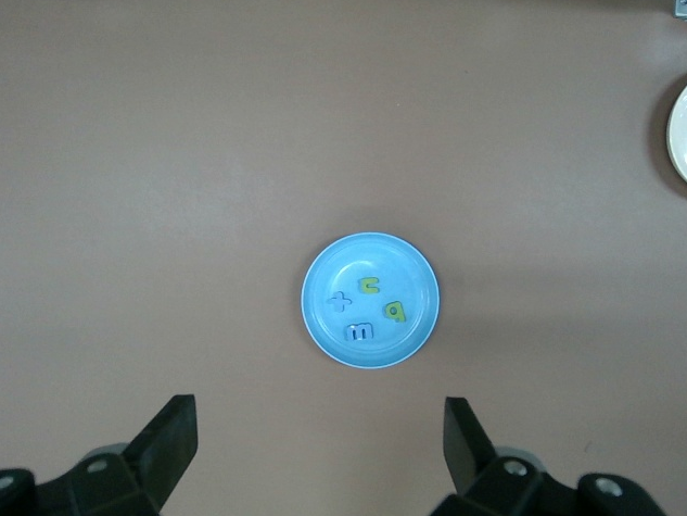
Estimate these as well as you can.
Looking through the camera, pixel (177, 315) is about 635 mm away.
By my estimate, pixel (480, 33) is 611 mm from the camera.
The estimated depth of pixel (322, 113) from the camera is 617 mm.
Pixel (569, 448) and pixel (480, 33) sit about 644 mm from each other.
The camera sees pixel (149, 475) at a depth of 117 mm.
The z-distance from the camera to pixel (350, 494) is 651 mm.
